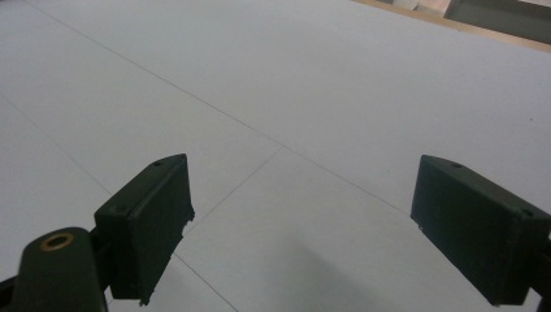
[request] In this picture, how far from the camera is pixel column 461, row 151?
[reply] 19.1 centimeters.
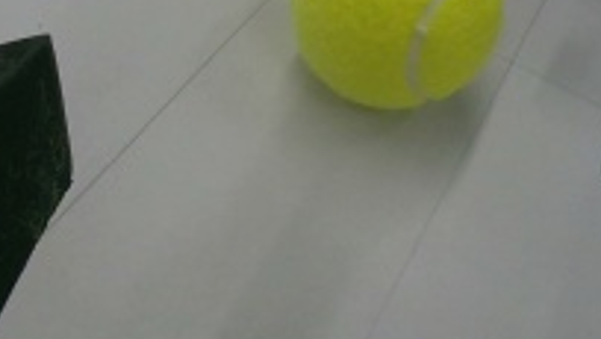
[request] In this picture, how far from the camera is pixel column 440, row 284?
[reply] 19.0 centimeters.
